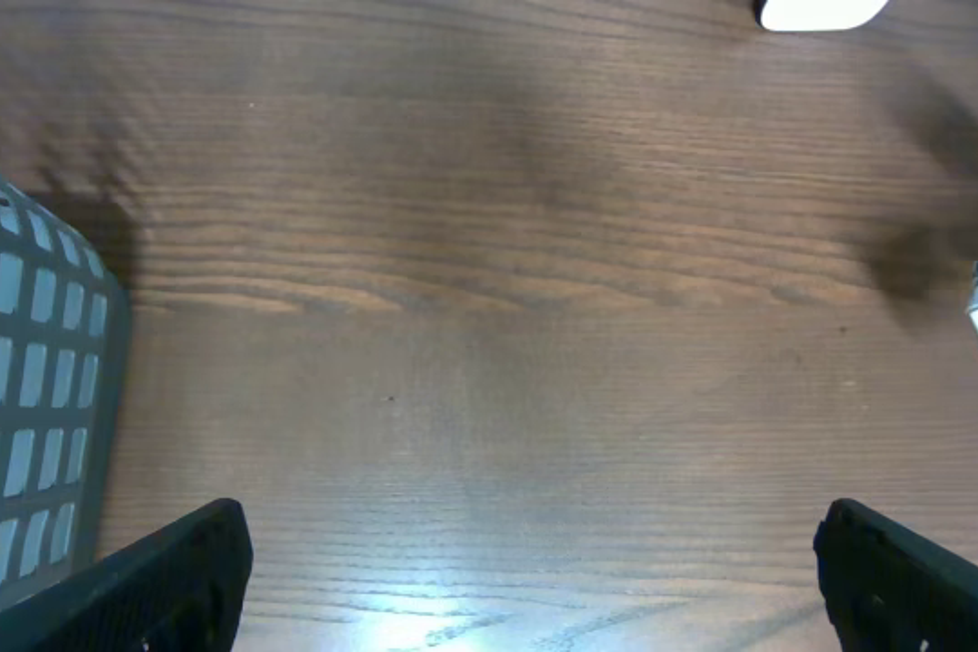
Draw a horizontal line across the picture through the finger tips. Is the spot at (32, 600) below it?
Yes.
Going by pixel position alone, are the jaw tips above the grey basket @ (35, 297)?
No.
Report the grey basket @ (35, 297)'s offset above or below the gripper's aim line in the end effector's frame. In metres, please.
0.025 m down.
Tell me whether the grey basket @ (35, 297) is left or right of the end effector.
Left.
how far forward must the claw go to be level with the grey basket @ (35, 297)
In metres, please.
Roughly 0.157 m.
